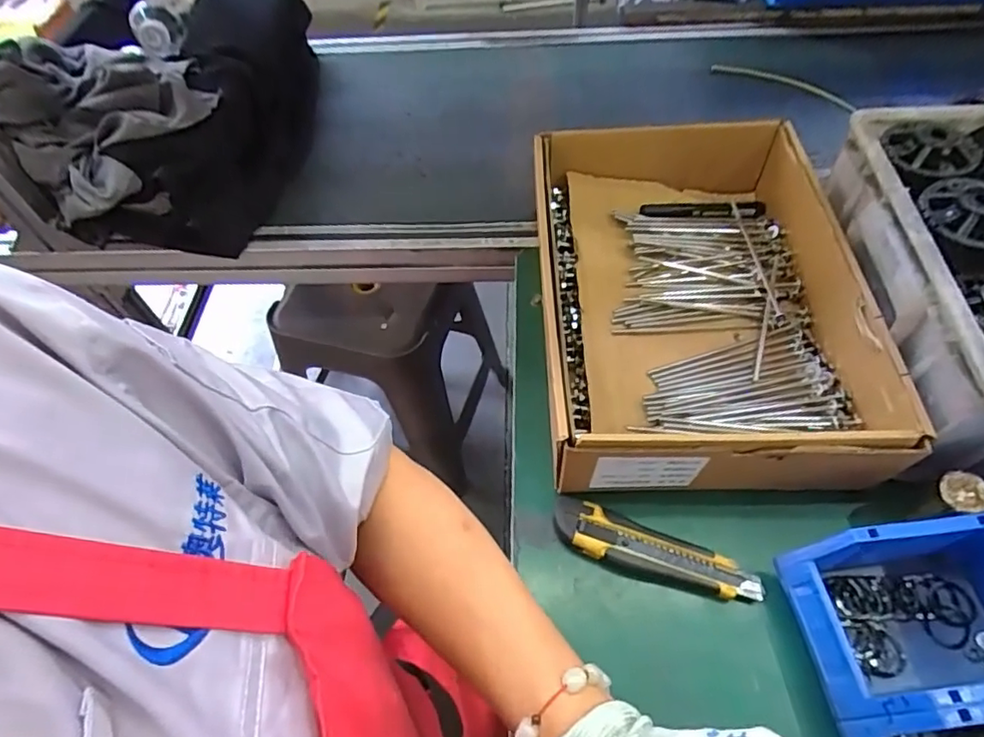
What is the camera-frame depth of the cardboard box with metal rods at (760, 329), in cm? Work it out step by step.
Edges: (550, 429), (934, 429)
Actual size across the view ~ 36.3 cm
Size in pixels = 934 - 550 = 384 px
Focal length ~ 580 px
Distance from the camera = focal length * actual size / size in pixels = 580 * 36.3 / 384 = 54.8 cm
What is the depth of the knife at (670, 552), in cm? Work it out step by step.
Edges: (553, 515), (763, 600)
Actual size across the view ~ 17.7 cm
Size in pixels = sqrt((763 - 553)**2 + (600 - 515)**2) = 227 px
Distance from the camera = focal length * actual size / size in pixels = 580 * 17.7 / 227 = 45.2 cm
